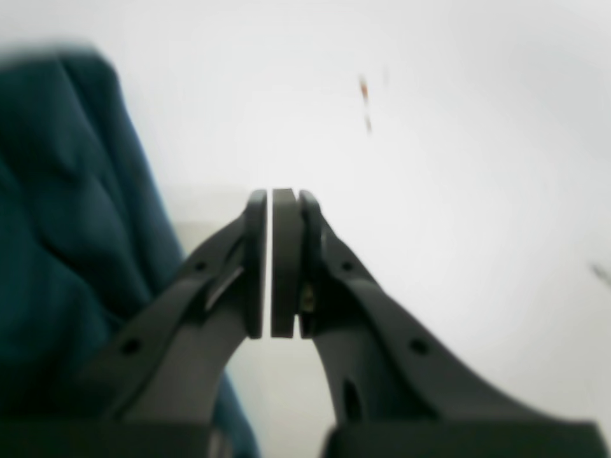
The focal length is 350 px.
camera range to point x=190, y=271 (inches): 3
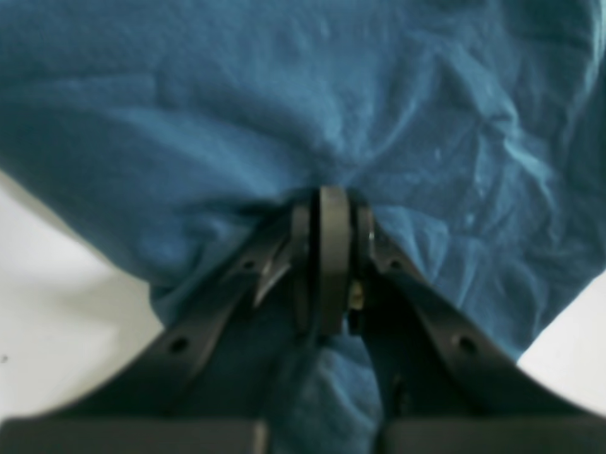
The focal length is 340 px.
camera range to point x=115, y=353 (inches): 4
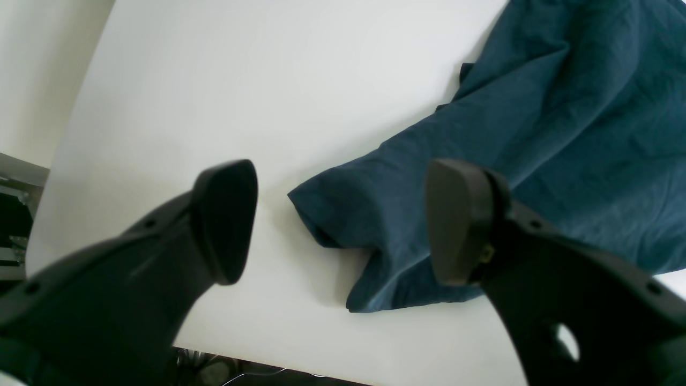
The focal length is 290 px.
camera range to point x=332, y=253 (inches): 9
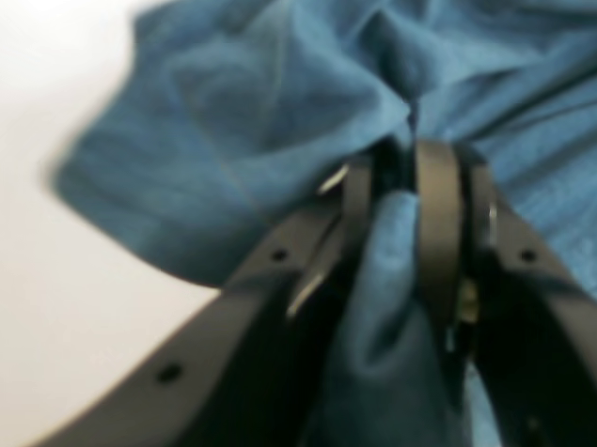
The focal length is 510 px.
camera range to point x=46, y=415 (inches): 9
